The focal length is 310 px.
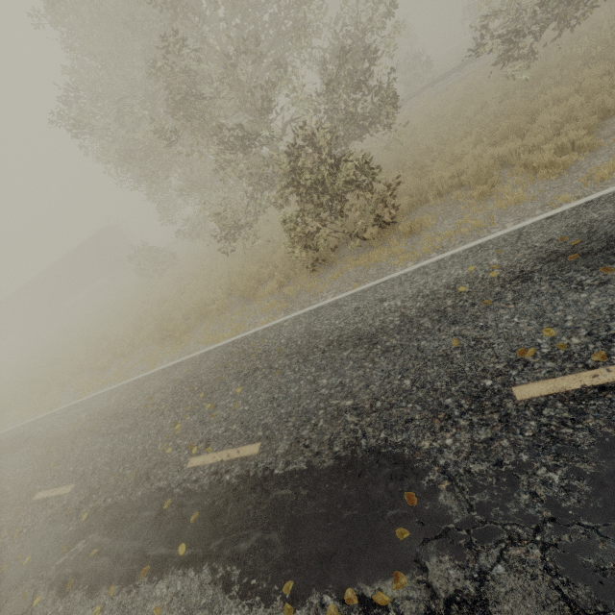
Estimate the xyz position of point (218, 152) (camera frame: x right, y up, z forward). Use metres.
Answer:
(-2.61, 4.56, 9.03)

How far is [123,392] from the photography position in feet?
31.4

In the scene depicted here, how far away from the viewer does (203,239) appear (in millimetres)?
19953

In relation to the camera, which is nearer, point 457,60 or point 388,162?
point 388,162

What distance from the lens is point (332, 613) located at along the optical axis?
2809 mm

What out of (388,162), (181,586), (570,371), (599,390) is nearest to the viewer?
(599,390)

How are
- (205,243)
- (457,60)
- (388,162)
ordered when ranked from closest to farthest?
(388,162)
(205,243)
(457,60)

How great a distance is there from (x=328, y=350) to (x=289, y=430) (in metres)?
1.65

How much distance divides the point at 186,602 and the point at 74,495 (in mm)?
4531

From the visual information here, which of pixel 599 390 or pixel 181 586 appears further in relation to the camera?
pixel 181 586

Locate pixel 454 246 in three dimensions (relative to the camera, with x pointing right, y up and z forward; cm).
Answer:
(317, 132, 665)

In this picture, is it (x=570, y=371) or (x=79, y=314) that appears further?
(x=79, y=314)

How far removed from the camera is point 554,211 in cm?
561

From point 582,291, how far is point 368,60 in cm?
991

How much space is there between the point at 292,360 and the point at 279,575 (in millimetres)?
3364

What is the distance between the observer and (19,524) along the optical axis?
264 inches

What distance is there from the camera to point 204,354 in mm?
8719

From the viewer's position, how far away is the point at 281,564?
335cm

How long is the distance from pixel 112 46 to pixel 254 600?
744 inches

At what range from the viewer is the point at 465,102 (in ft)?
48.4

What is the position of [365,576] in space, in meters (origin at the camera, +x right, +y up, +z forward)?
(0.55, -2.53, 2.89)

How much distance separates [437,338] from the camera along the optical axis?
15.1 ft

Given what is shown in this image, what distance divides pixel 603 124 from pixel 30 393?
25007 mm
